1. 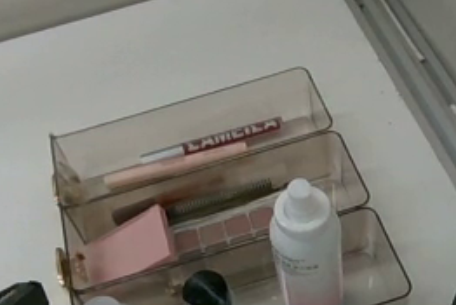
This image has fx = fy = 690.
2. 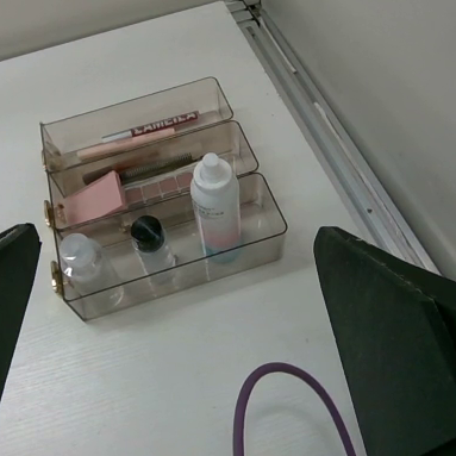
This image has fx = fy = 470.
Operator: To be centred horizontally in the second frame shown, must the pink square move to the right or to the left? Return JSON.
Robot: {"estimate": "right"}
